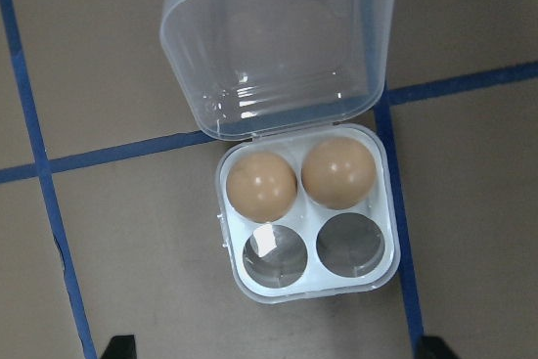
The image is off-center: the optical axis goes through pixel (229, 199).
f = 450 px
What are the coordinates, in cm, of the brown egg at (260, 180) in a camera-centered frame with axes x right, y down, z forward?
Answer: (1.7, -1.1, 24.6)
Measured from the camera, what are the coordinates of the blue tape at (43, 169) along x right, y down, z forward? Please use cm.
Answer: (-13.4, -2.2, 32.7)
